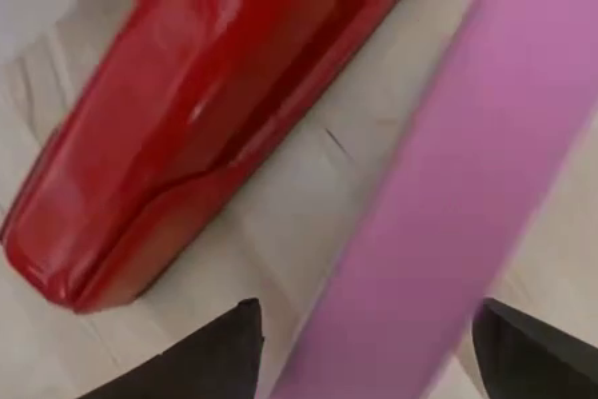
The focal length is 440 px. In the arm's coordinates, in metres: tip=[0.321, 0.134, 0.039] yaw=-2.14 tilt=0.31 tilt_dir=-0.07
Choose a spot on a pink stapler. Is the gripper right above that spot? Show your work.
Pink stapler: pixel (467, 212)
Where the gripper would land: (373, 317)
Error right in the picture ≈ 0.020 m
Error up in the picture ≈ 0.026 m
Picture right, in the arm's axes = (cos(yaw), sin(yaw)) = (cos(-2.14), sin(-2.14)) = (-0.539, -0.842)
Picture up, in the arm's axes = (-sin(yaw), cos(yaw)) = (0.842, -0.539)
Move = error right × picture right + error up × picture up = 0.020 × (-0.539, -0.842) + 0.026 × (0.842, -0.539) = (0.011, -0.031) m
Goal = tip + move = (0.321, 0.134) + (0.011, -0.031) = (0.332, 0.103) m
Distance to move = √(0.011² + (-0.031)²) = 0.033 m
Lined up (within 0.02 m)? 0.033 ≥ 0.02, so no
